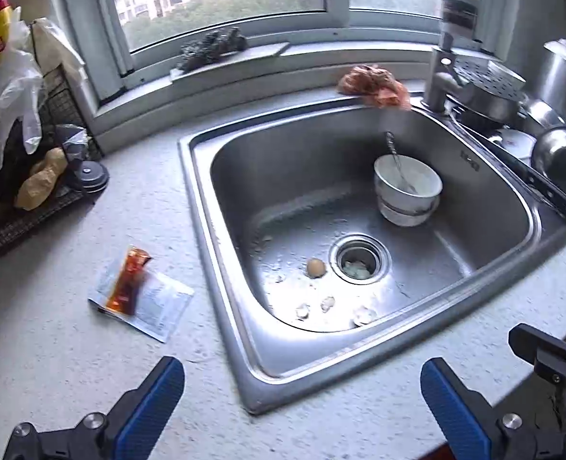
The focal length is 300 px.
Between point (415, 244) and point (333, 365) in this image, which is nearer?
point (333, 365)

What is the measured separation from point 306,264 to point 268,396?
31.8 cm

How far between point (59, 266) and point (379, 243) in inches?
20.30

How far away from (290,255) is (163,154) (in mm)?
274

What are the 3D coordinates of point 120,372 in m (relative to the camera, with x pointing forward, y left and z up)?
(0.207, 0.149, -0.120)

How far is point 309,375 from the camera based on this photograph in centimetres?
19.2

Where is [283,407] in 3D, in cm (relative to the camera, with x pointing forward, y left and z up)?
(18.2, 0.1, -12.7)

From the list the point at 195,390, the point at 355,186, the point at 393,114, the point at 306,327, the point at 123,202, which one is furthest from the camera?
the point at 355,186

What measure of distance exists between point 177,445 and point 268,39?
63.6 centimetres

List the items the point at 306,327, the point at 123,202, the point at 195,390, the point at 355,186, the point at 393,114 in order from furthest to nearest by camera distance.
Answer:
1. the point at 355,186
2. the point at 393,114
3. the point at 306,327
4. the point at 123,202
5. the point at 195,390

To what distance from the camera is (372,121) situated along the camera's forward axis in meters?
0.50

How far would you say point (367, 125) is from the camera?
0.50 m

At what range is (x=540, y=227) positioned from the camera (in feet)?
0.88

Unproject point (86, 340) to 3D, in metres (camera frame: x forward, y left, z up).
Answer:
(0.229, 0.201, -0.102)

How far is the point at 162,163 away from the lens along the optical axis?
0.40 metres

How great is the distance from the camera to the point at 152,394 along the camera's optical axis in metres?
0.08

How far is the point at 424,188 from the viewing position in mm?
480

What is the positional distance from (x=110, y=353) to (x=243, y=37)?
1.782 ft

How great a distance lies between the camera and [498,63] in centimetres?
57.2

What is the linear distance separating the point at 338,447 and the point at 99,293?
25.6 cm

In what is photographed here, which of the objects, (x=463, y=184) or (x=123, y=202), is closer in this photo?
(x=123, y=202)

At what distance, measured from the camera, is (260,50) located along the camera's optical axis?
1.535 feet

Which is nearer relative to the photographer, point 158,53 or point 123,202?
point 123,202
